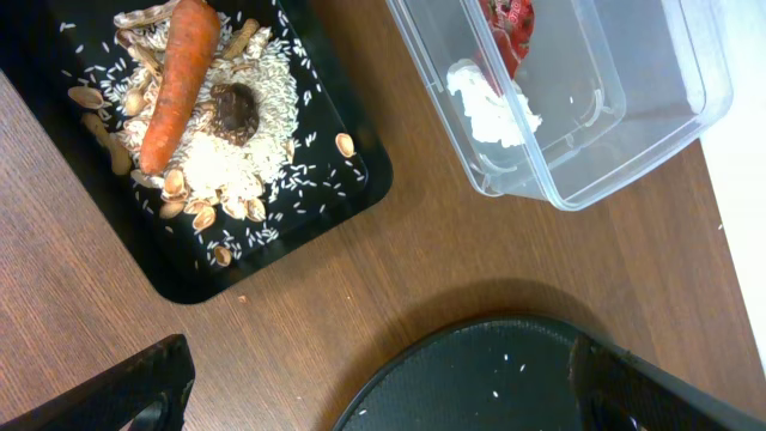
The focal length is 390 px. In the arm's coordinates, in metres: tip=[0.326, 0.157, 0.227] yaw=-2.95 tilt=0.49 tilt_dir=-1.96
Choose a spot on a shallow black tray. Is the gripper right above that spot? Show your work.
Shallow black tray: pixel (38, 49)
Going straight down, the gripper lands at: (304, 243)
Gap right in the picture ~ -0.176 m
Gap up in the picture ~ 0.134 m
Picture right, in the arm's axes = (cos(yaw), sin(yaw)) = (cos(-2.95), sin(-2.95)) = (-0.982, -0.190)
Picture up, in the arm's axes = (-sin(yaw), cos(yaw)) = (0.190, -0.982)
Move = gap right * picture right + gap up * picture up = -0.176 * (-0.982, -0.190) + 0.134 * (0.190, -0.982) = (0.198, -0.098) m
Goal = tip + move = (0.326, 0.157) + (0.198, -0.098) = (0.524, 0.059) m
Length of the move = sqrt(0.198**2 + (-0.098)**2) = 0.221 m
Lined up (within 0.02 m)? 0.221 >= 0.02, so no
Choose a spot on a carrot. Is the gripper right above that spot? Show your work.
Carrot: pixel (195, 24)
Going straight down, the gripper lands at: (304, 243)
Gap right in the picture ~ -0.074 m
Gap up in the picture ~ 0.151 m
Picture right, in the arm's axes = (cos(yaw), sin(yaw)) = (cos(-2.95), sin(-2.95)) = (-0.982, -0.190)
Picture up, in the arm's axes = (-sin(yaw), cos(yaw)) = (0.190, -0.982)
Move = gap right * picture right + gap up * picture up = -0.074 * (-0.982, -0.190) + 0.151 * (0.190, -0.982) = (0.101, -0.134) m
Goal = tip + move = (0.326, 0.157) + (0.101, -0.134) = (0.427, 0.023) m
Length of the move = sqrt(0.101**2 + (-0.134)**2) = 0.168 m
Lined up (within 0.02 m)? 0.168 >= 0.02, so no
